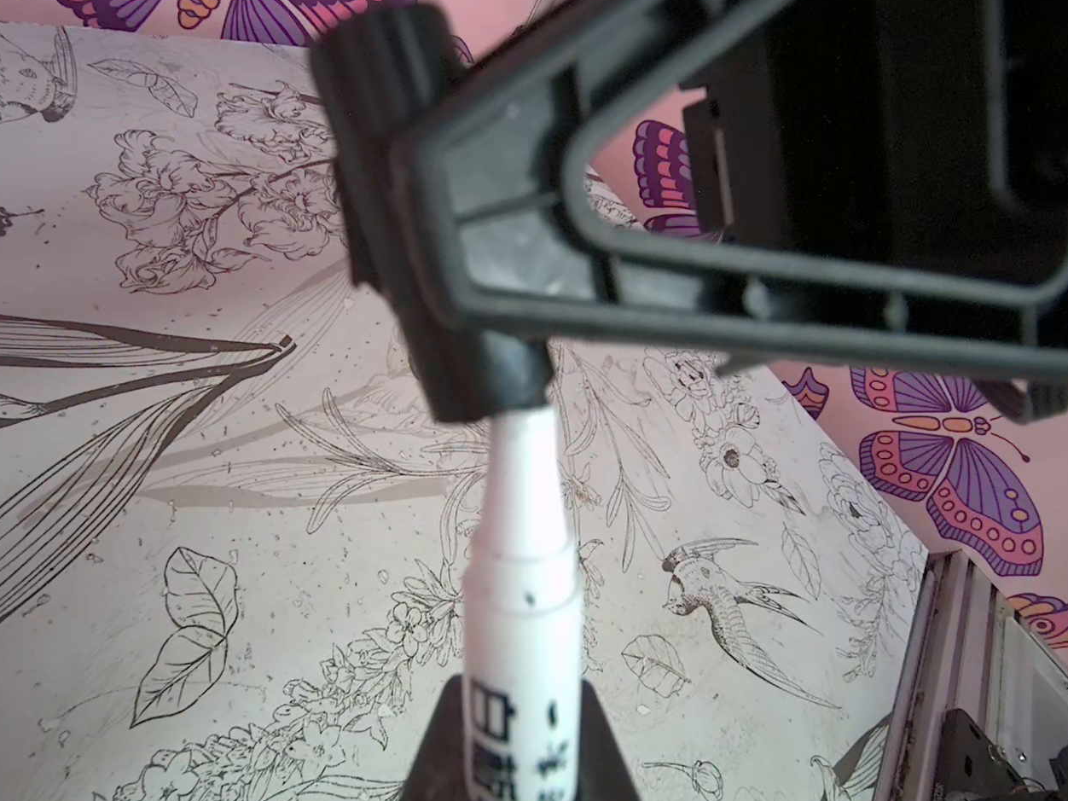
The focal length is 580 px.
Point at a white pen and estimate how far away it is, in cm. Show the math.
Position in the image: (517, 722)
Edges: (464, 657), (581, 657)
Apparent size = 581 - 464 = 117 px
Real size ≈ 1.3 cm
Depth = focal length · real size / apparent size = 580 · 1.3 / 117 = 6.4 cm
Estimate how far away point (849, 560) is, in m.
0.505
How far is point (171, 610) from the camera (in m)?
0.243
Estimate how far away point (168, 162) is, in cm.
37.6
